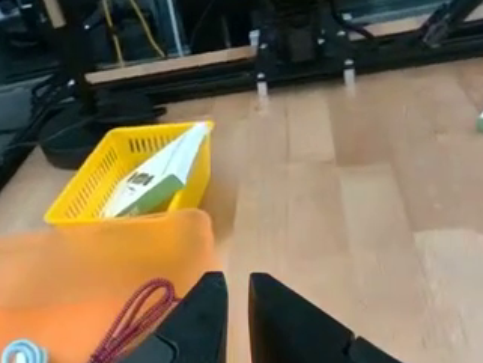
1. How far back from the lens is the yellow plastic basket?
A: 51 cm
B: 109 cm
A: 51 cm
